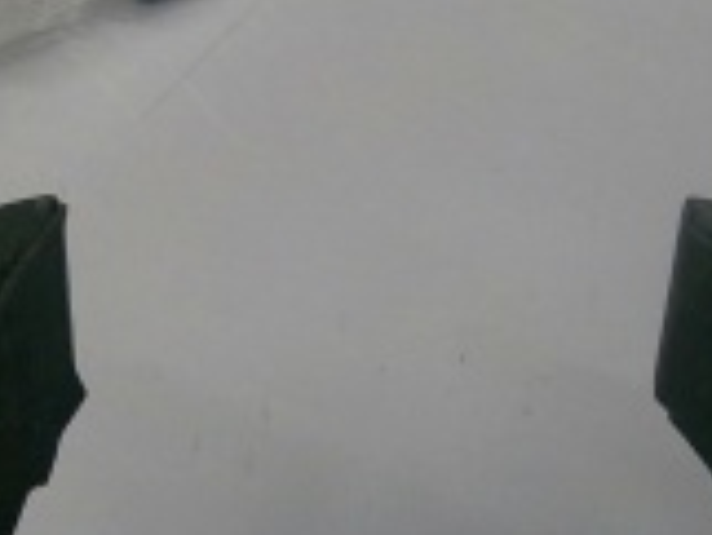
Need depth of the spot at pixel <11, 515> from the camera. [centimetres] Its depth is about 7.8 centimetres.
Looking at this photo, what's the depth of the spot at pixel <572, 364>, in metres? Maybe 0.167 metres.
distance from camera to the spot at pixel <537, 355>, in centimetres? It's 16.8 centimetres away.
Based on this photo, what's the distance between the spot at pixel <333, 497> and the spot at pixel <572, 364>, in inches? Estimated: 1.8 inches.
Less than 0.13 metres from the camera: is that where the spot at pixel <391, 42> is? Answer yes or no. No.
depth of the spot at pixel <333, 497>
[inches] I'd say 6.0 inches.
